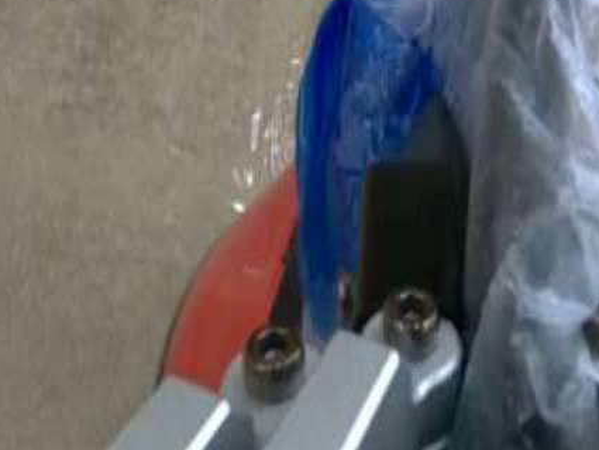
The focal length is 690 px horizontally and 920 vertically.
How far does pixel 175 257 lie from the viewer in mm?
457

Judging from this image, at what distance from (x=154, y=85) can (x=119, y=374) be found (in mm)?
147

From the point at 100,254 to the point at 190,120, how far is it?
0.09 m

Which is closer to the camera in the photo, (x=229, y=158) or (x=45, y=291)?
(x=45, y=291)

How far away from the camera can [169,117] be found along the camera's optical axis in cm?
48.0

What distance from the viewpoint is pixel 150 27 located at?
0.49 metres

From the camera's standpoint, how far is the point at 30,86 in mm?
450

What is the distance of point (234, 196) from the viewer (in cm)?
48.3

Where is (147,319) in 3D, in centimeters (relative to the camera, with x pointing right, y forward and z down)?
(-9.0, 44.0, 4.2)

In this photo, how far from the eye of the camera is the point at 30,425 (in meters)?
0.40

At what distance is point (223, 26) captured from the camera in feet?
1.70

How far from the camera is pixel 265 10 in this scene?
53.7 cm

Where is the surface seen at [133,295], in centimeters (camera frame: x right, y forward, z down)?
(-9.8, 44.0, 3.1)

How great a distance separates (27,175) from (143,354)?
10.5 centimetres

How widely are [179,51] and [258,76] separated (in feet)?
0.19
